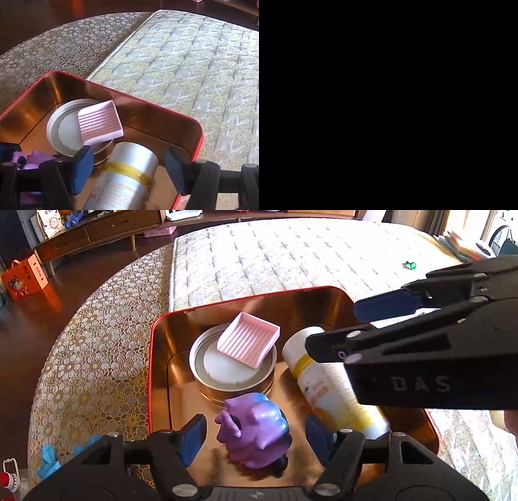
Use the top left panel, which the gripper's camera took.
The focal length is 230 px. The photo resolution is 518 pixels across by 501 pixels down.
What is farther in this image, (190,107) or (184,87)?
(184,87)

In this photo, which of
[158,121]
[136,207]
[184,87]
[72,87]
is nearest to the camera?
[136,207]

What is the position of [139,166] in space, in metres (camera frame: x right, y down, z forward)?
(0.008, 0.050, 0.181)

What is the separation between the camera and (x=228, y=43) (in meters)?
0.390

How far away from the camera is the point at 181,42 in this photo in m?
0.391

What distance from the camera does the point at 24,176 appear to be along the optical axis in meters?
0.083

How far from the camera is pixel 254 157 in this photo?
0.774 ft

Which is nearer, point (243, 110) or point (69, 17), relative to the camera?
point (243, 110)

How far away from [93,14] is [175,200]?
1.598 meters

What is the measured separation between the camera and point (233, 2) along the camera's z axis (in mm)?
1360

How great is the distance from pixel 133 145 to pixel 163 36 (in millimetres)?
265

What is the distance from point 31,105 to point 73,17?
1489 mm

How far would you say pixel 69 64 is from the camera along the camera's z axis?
14.62 inches

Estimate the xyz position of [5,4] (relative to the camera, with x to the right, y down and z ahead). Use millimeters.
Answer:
(-1272, -1016, 1926)

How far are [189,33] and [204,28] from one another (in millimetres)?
39

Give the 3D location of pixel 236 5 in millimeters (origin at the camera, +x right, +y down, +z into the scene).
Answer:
(735, -674, 1336)

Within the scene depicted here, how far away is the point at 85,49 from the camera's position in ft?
1.310

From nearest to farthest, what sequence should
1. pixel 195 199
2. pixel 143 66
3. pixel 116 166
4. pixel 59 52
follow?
pixel 195 199, pixel 116 166, pixel 143 66, pixel 59 52

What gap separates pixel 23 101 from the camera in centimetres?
22.8

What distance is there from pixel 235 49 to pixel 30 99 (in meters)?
0.349

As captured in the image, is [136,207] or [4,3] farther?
[4,3]

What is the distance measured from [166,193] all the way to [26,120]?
173 millimetres

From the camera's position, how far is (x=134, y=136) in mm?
253
